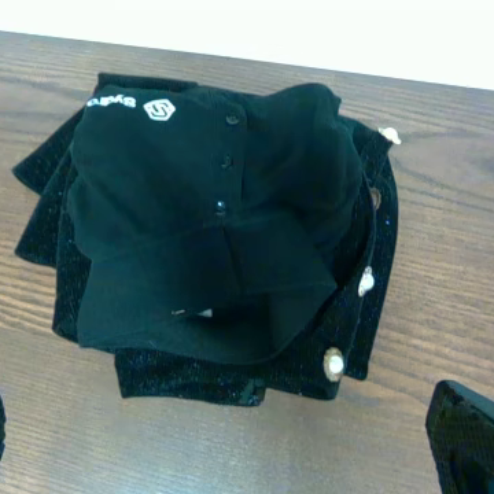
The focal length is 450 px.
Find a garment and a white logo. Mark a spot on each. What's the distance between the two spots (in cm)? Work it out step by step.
Garment: at (265, 151), depth ≈ 35.4 cm
White logo: at (158, 109), depth ≈ 35.4 cm
Difference across the image ≈ 9.1 cm
Depth difference = 35.4 - 35.4 = 0.0 cm
Distance = √(difference across the image² + depth difference²) = √(9.1² + 0.0²) = 9.1 cm
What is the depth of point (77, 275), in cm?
36.0
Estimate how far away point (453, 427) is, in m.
0.084
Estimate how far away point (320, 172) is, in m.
0.346
